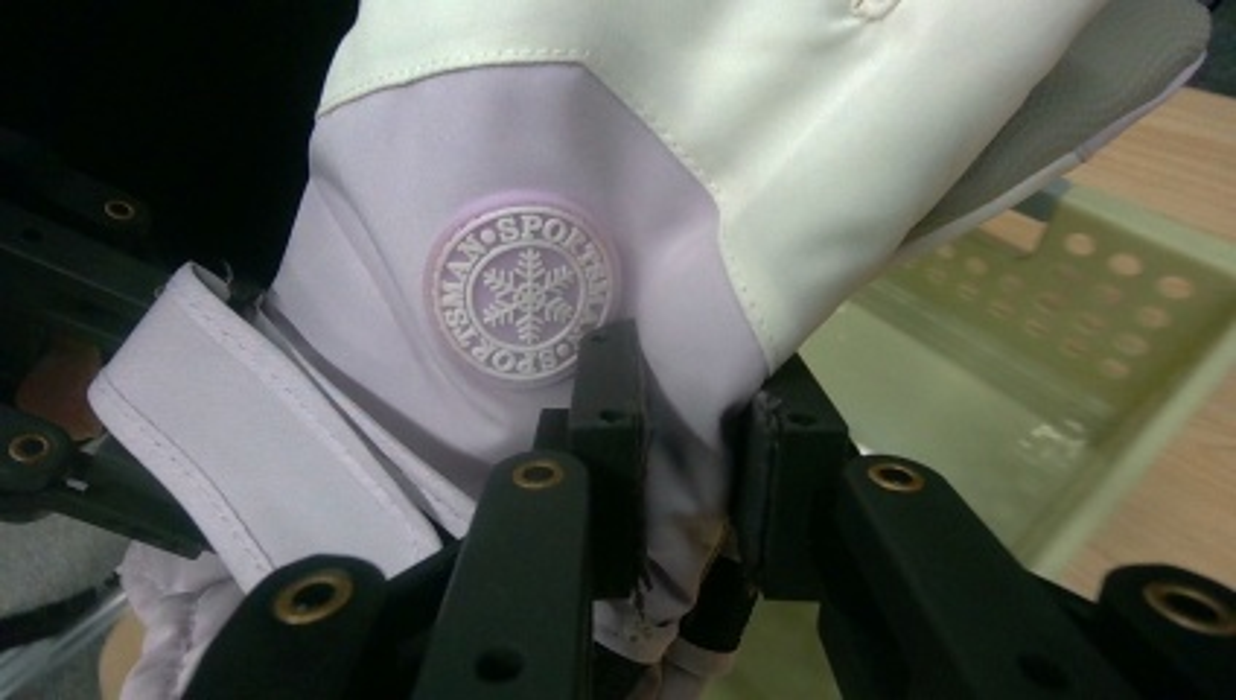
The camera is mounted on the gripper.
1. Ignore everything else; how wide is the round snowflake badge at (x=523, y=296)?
around 2.3 cm
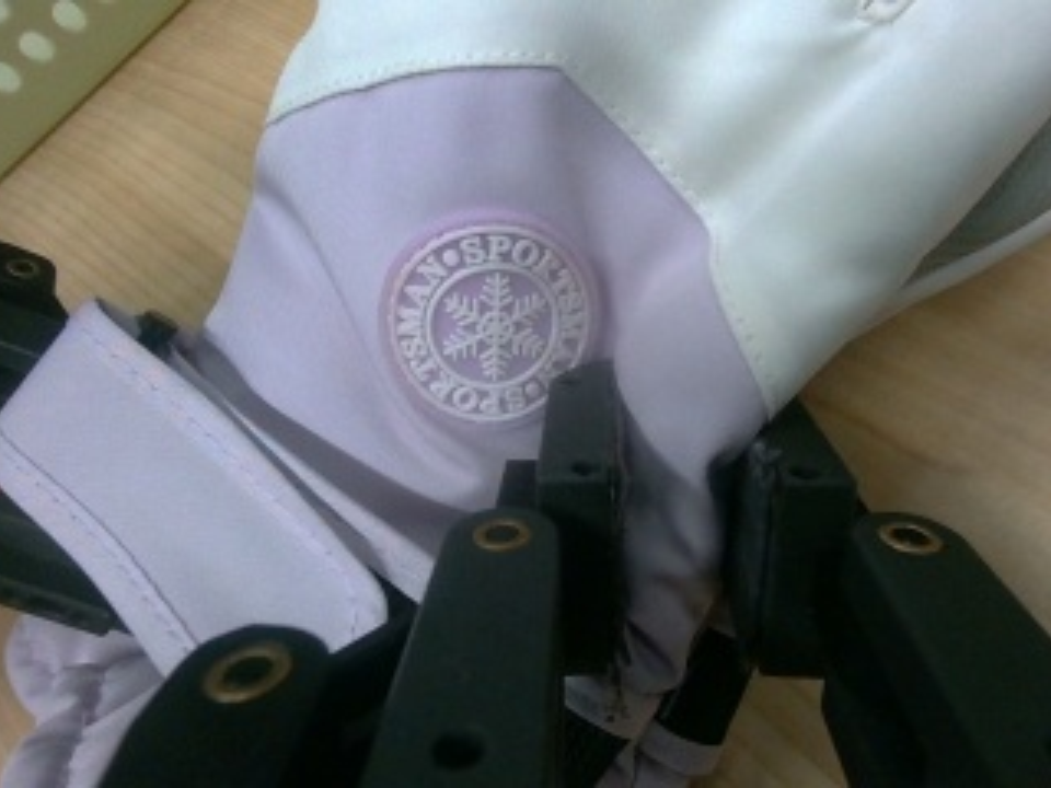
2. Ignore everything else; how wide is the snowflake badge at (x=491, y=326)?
around 2.5 cm
